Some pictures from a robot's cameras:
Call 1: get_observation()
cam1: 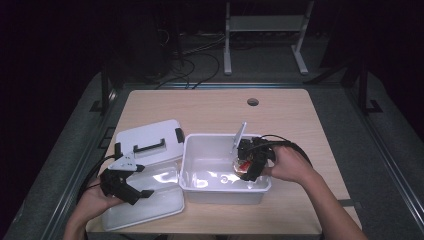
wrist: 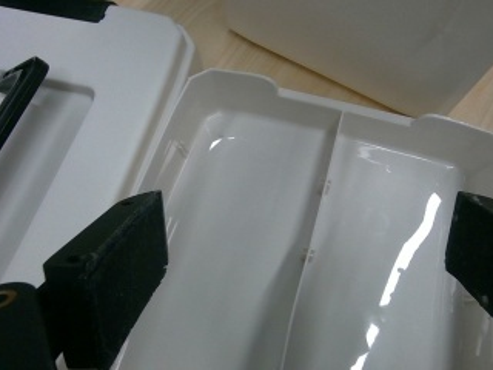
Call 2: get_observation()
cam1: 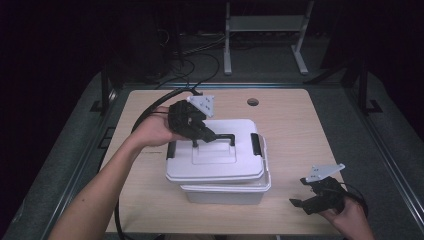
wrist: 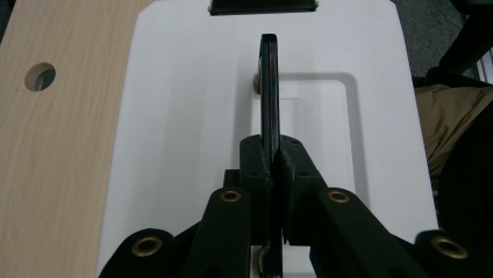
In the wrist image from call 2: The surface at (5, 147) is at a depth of 0.363 meters.
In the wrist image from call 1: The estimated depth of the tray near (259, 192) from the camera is 0.188 meters.
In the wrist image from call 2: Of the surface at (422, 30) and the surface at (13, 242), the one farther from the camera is the surface at (422, 30).
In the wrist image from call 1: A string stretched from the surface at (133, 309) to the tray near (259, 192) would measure 0.115 meters.
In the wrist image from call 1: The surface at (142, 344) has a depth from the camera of 0.163 meters.
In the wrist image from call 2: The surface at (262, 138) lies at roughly 0.116 meters from the camera.
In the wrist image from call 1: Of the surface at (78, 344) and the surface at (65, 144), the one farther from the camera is the surface at (65, 144).
